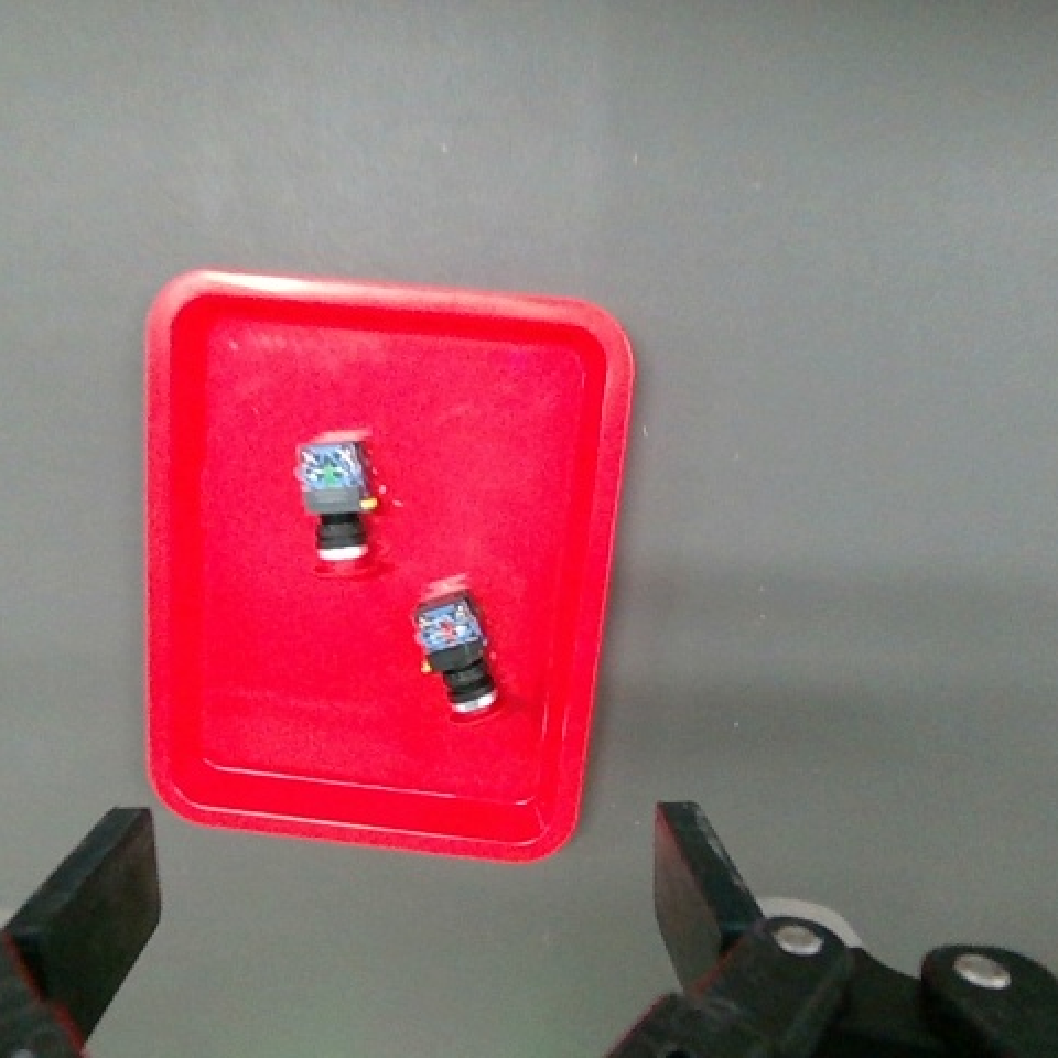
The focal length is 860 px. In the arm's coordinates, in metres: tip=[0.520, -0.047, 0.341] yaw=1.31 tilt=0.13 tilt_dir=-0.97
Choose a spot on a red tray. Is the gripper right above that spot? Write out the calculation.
Red tray: at (236, 662)
Spot straight below the gripper: (496, 533)
Offset right in the picture ~ -0.163 m
Offset up in the picture ~ -0.083 m
Picture right, in the arm's axes = (cos(yaw), sin(yaw)) = (cos(1.31), sin(1.31)) = (0.258, 0.966)
Picture up, in the arm's axes = (-sin(yaw), cos(yaw)) = (-0.966, 0.258)
Move = offset right * picture right + offset up * picture up = -0.163 * (0.258, 0.966) + (-0.083) * (-0.966, 0.258) = (0.038, -0.179) m
Target = tip + move = (0.520, -0.047) + (0.038, -0.179) = (0.558, -0.226) m
Distance to move = sqrt(0.038**2 + (-0.179)**2) = 0.183 m
Lined up (within 0.02 m)? 0.183 >= 0.02, so no
